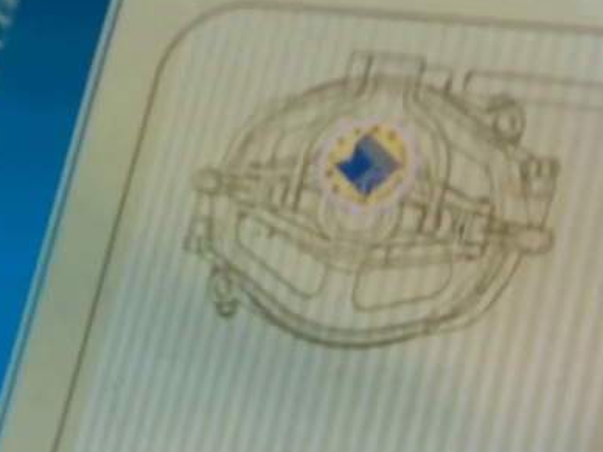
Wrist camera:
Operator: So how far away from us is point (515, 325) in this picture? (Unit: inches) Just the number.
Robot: 6.4
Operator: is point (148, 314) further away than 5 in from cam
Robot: yes
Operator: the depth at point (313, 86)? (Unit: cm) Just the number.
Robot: 18.1
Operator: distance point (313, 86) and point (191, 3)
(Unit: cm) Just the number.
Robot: 3.1
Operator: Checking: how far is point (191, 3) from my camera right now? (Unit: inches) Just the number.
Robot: 7.5
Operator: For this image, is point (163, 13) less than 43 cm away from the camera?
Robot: yes
